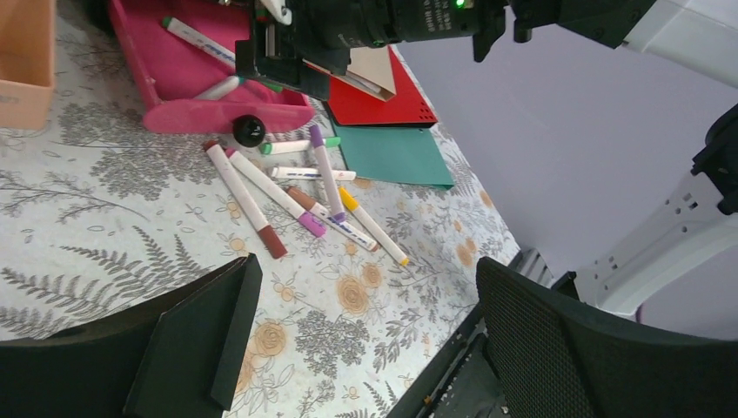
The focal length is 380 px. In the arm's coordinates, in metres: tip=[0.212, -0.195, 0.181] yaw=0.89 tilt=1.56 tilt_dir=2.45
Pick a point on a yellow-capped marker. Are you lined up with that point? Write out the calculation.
Yellow-capped marker: at (352, 205)
Going straight down, the gripper lands at: (192, 363)
Offset right in the picture ~ 0.121 m
Offset up in the picture ~ 0.203 m
Picture right, in the arm's axes = (cos(yaw), sin(yaw)) = (cos(0.89), sin(0.89)) = (0.629, 0.777)
Picture up, in the arm's axes = (-sin(yaw), cos(yaw)) = (-0.777, 0.629)
Move = offset right * picture right + offset up * picture up = 0.121 * (0.629, 0.777) + 0.203 * (-0.777, 0.629) = (-0.082, 0.222) m
New position = tip + move = (0.212, -0.195) + (-0.082, 0.222) = (0.130, 0.027) m
Length of the move = sqrt((-0.082)**2 + 0.222**2) = 0.237 m
Lined up (within 0.02 m)? 0.237 >= 0.02, so no
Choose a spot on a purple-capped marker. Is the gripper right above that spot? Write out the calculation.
Purple-capped marker: at (316, 137)
Going straight down, the gripper lands at: (192, 363)
Offset right in the picture ~ 0.055 m
Offset up in the picture ~ 0.258 m
Picture right, in the arm's axes = (cos(yaw), sin(yaw)) = (cos(0.89), sin(0.89)) = (0.629, 0.777)
Picture up, in the arm's axes = (-sin(yaw), cos(yaw)) = (-0.777, 0.629)
Move = offset right * picture right + offset up * picture up = 0.055 * (0.629, 0.777) + 0.258 * (-0.777, 0.629) = (-0.166, 0.205) m
New position = tip + move = (0.212, -0.195) + (-0.166, 0.205) = (0.046, 0.010) m
Length of the move = sqrt((-0.166)**2 + 0.205**2) = 0.264 m
Lined up (within 0.02 m)? 0.264 >= 0.02, so no
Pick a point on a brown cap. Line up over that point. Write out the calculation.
Brown cap: at (303, 199)
Going straight down, the gripper lands at: (192, 363)
Offset right in the picture ~ 0.058 m
Offset up in the picture ~ 0.173 m
Picture right, in the arm's axes = (cos(yaw), sin(yaw)) = (cos(0.89), sin(0.89)) = (0.629, 0.777)
Picture up, in the arm's axes = (-sin(yaw), cos(yaw)) = (-0.777, 0.629)
Move = offset right * picture right + offset up * picture up = 0.058 * (0.629, 0.777) + 0.173 * (-0.777, 0.629) = (-0.098, 0.154) m
New position = tip + move = (0.212, -0.195) + (-0.098, 0.154) = (0.114, -0.041) m
Length of the move = sqrt((-0.098)**2 + 0.154**2) = 0.183 m
Lined up to begin with (within 0.02 m)? 0.183 >= 0.02, so no
